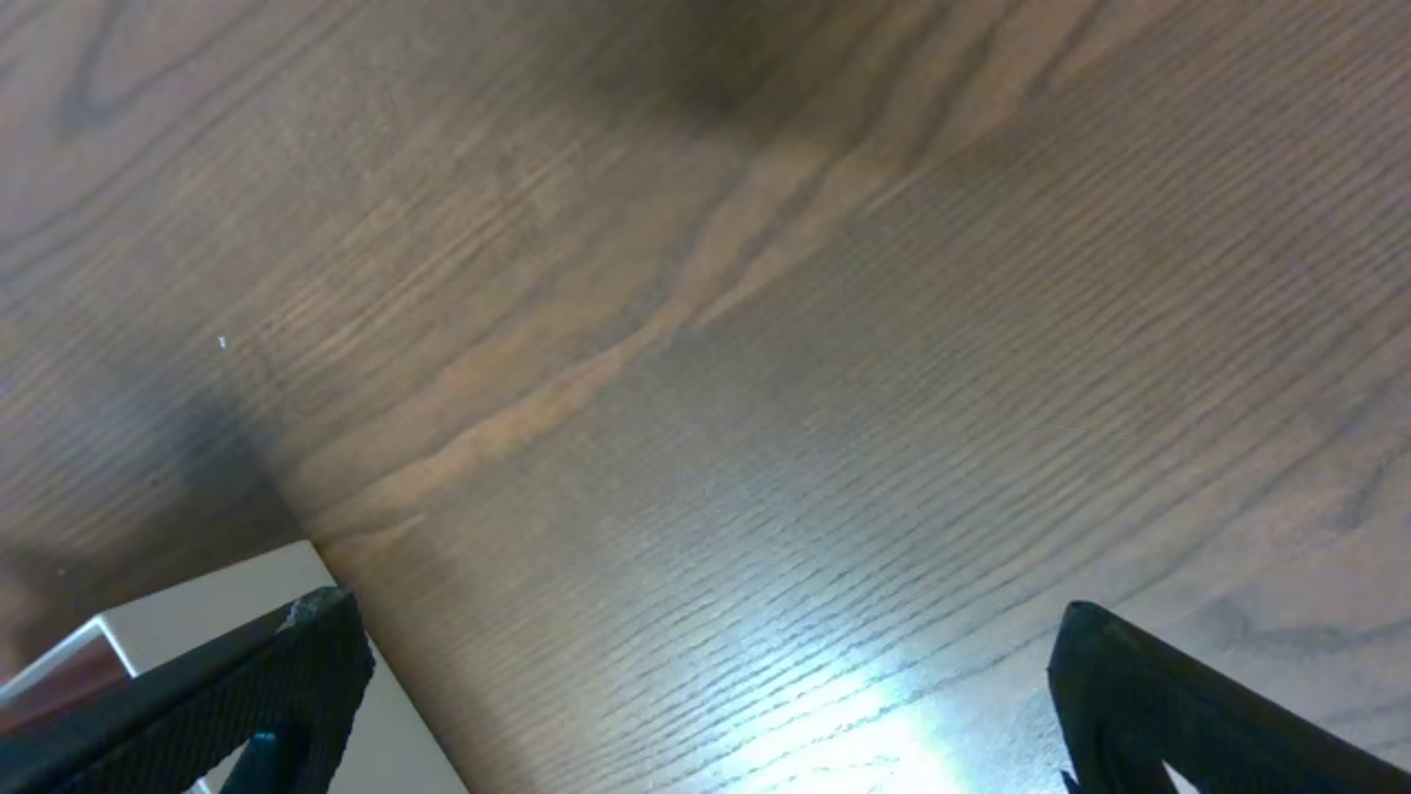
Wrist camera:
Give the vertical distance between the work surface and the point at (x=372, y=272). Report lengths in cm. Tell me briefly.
Relative to the work surface, the height of the point at (x=372, y=272) is 0 centimetres.
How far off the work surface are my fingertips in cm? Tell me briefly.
The tool tip's height over the work surface is 18 centimetres.
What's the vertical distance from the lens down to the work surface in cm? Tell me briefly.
The lens's height over the work surface is 27 centimetres.
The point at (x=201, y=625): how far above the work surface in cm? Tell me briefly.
The point at (x=201, y=625) is 7 centimetres above the work surface.
